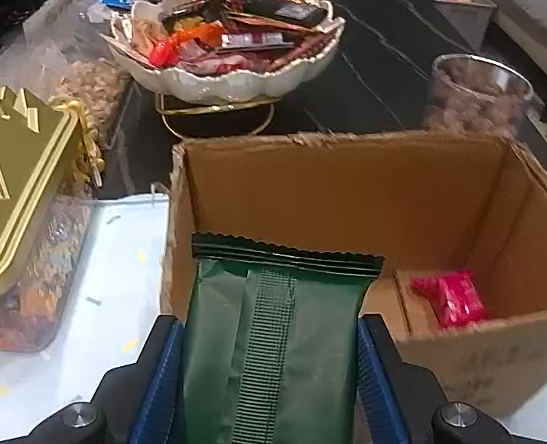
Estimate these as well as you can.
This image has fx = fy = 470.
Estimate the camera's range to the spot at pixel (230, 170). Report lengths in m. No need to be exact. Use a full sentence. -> Measured from the camera, the spot at pixel (230, 170) is 0.30 m away.
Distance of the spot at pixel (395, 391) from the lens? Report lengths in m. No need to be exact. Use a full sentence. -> The distance from the camera to the spot at pixel (395, 391) is 0.09 m.
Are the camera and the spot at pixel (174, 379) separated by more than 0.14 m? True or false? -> false
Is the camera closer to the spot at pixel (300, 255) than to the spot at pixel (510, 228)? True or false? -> true
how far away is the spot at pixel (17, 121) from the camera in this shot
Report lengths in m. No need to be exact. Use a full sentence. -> The camera is separated from the spot at pixel (17, 121) by 0.34 m.
